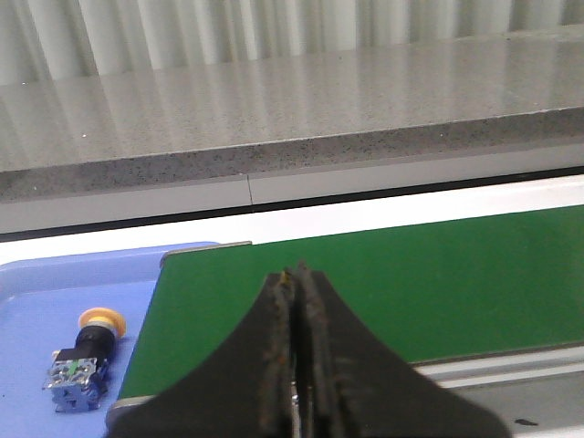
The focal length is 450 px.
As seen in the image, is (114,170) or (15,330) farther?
(114,170)

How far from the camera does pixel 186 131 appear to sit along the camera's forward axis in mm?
599

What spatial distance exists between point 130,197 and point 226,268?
25.9cm

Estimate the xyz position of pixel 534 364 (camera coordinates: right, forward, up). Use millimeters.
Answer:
(137, 255, -94)

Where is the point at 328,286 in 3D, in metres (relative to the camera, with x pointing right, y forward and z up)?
(0.008, 0.106, -0.021)

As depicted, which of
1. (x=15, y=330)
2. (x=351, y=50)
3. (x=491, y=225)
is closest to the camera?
(x=491, y=225)

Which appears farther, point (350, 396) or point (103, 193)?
point (103, 193)

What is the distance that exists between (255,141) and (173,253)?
20.1 cm

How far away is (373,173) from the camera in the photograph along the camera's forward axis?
0.571 meters

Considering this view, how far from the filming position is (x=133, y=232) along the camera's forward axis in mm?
563

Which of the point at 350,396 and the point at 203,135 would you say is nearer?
the point at 350,396

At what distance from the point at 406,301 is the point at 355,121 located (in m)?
0.317

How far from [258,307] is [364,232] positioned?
294mm

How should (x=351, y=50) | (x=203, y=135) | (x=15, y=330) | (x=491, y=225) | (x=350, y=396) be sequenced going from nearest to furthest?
1. (x=350, y=396)
2. (x=491, y=225)
3. (x=15, y=330)
4. (x=203, y=135)
5. (x=351, y=50)

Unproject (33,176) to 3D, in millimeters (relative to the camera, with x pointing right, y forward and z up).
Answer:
(-308, 536, 26)

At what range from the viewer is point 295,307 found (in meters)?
0.109

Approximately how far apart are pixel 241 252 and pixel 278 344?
29.8cm

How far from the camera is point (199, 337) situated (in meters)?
0.293

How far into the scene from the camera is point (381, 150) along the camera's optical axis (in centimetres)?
55.2

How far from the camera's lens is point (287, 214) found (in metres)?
0.560

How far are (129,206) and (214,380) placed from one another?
21.16 inches

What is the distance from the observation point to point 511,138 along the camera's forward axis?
0.558 meters

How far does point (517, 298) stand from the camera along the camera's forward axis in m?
0.293
